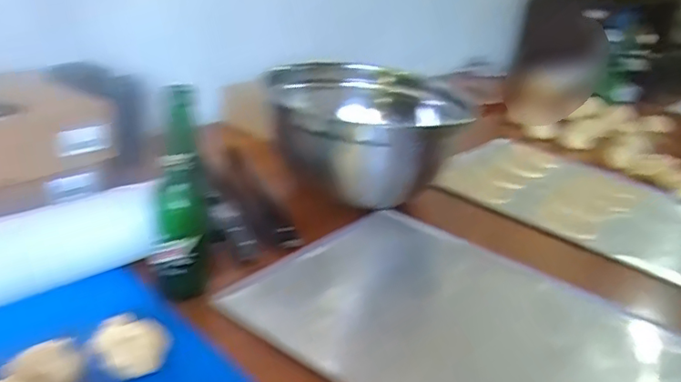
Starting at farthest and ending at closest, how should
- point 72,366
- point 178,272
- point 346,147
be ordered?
point 346,147 > point 178,272 > point 72,366

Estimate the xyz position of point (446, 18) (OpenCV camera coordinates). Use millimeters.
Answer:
(364, -592, 1942)

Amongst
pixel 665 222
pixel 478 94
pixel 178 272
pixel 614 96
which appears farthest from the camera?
pixel 478 94

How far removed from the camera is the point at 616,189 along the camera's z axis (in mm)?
988

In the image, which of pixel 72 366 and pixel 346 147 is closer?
pixel 72 366

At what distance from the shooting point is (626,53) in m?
2.144

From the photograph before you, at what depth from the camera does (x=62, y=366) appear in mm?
442

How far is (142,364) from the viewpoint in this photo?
1.524ft

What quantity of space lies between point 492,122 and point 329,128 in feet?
2.303

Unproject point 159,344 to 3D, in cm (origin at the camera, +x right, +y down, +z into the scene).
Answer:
(-15.5, 13.1, 48.4)

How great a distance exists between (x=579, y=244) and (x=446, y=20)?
1313mm

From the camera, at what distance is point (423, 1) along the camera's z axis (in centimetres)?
197.3

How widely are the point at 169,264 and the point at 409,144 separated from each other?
353mm

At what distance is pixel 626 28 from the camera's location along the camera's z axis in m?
2.183

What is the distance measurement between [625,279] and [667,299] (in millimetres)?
57

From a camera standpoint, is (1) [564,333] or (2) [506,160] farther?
(2) [506,160]

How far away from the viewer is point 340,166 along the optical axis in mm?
781

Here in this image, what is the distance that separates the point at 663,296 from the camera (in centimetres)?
77.5

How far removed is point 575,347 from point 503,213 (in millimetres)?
286

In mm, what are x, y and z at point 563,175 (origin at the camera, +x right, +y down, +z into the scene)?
(418, -30, 1062)

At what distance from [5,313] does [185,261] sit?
0.192 metres

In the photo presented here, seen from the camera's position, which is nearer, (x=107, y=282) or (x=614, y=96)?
(x=107, y=282)

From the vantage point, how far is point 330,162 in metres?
0.775
